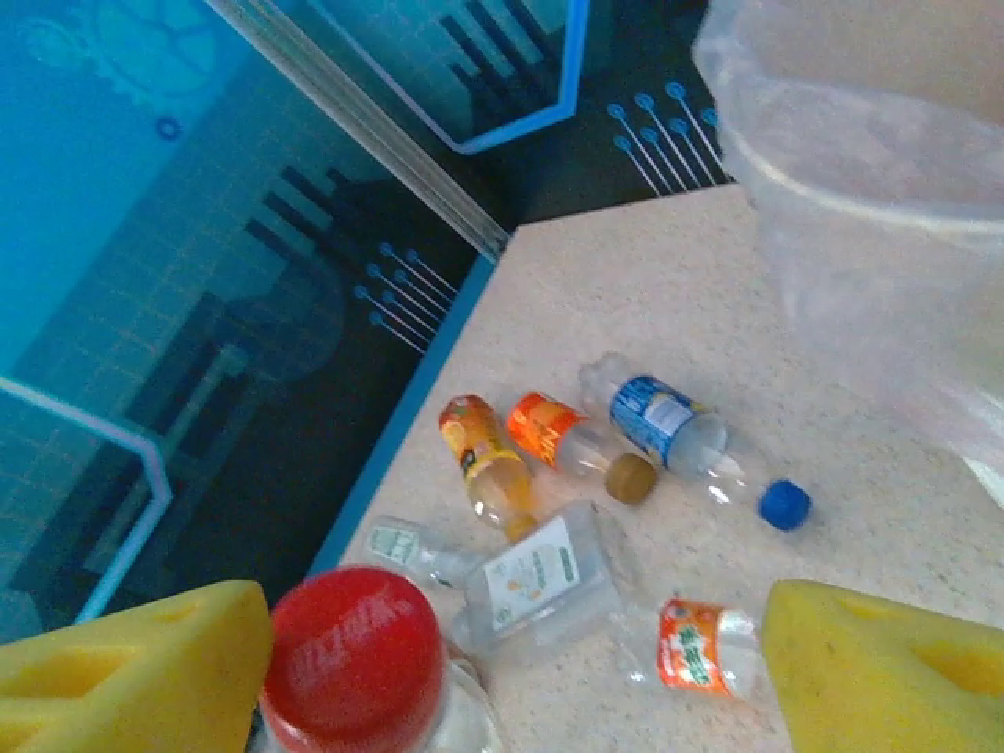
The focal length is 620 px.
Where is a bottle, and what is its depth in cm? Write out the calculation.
Location: (681, 435)
Edges: (675, 472), (713, 413)
Size in the image = √((713 - 675)² + (472 - 413)²) = 70 px
True size ≈ 5.3 cm
Distance = focal length × true size / size in the image = 620 × 5.3 / 70 = 46.9 cm
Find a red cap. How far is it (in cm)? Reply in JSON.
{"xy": [353, 681], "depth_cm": 9.5}
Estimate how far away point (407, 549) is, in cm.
60.1
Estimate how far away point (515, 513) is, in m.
0.554
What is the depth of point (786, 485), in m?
0.397
